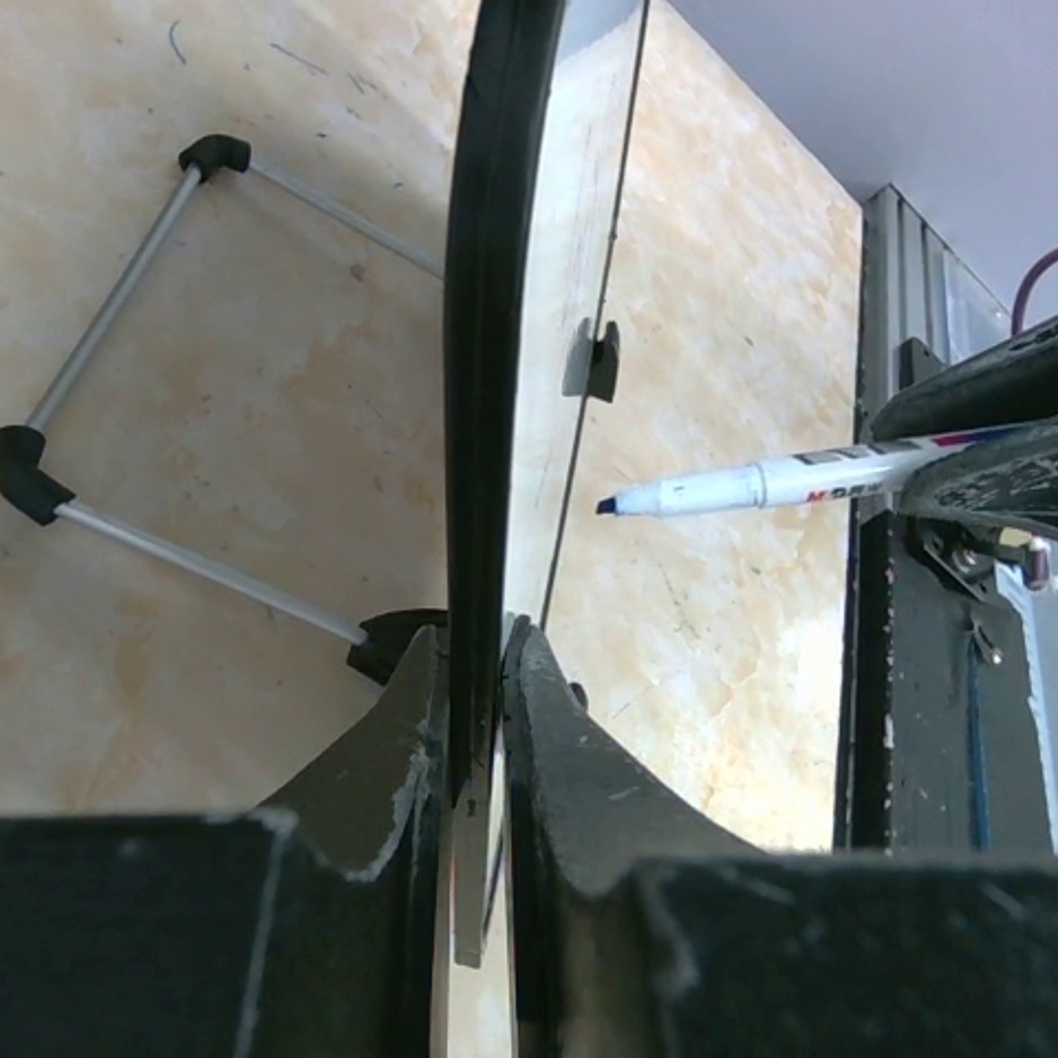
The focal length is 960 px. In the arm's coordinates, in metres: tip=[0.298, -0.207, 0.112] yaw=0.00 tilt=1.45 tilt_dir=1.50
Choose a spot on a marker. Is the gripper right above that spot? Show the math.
Marker: pixel (849, 472)
Going straight down, the gripper lands at: (244, 814)
Error right in the picture ~ 0.065 m
Error up in the picture ~ 0.042 m
Picture right, in the arm's axes = (cos(yaw), sin(yaw)) = (cos(0.00), sin(0.00)) = (1.000, 0.000)
Picture up, in the arm's axes = (-sin(yaw), cos(yaw)) = (0.000, 1.000)
Move = error right * picture right + error up * picture up = 0.065 * (1.000, 0.000) + 0.042 * (0.000, 1.000) = (0.065, 0.042) m
New position = tip + move = (0.298, -0.207) + (0.065, 0.042) = (0.363, -0.165) m
Length of the move = sqrt(0.065**2 + 0.042**2) = 0.077 m
Lined up (within 0.02 m)? 0.077 >= 0.02, so no
